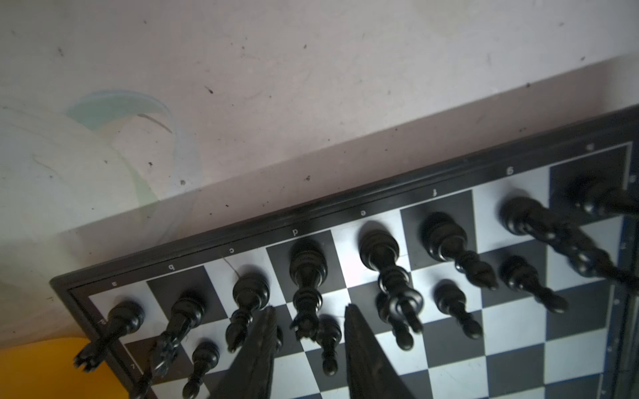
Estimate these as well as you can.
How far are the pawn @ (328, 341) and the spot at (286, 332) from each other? Close to 27 mm.
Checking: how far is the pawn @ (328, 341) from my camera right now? Around 123 mm.
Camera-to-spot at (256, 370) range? Roughly 65 mm.
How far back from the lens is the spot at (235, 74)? The camera is 114 mm from the spot at (235, 74).
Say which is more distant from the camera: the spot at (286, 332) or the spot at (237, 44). The spot at (286, 332), it's more distant.
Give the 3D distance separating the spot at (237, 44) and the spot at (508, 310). About 201 mm apart.
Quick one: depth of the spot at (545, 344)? The camera is 137 mm from the spot at (545, 344).
